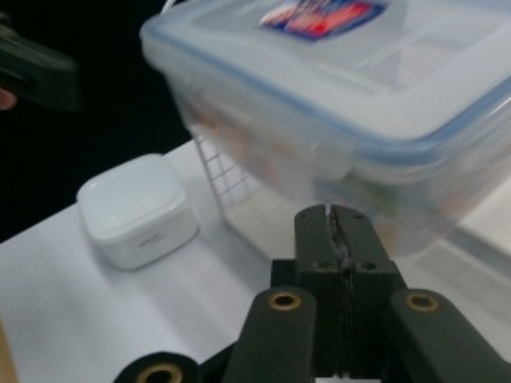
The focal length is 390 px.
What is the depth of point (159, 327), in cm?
39.4
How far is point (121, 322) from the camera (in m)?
0.404
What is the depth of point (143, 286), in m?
0.433
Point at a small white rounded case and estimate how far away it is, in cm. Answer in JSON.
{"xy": [136, 206], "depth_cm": 43.1}
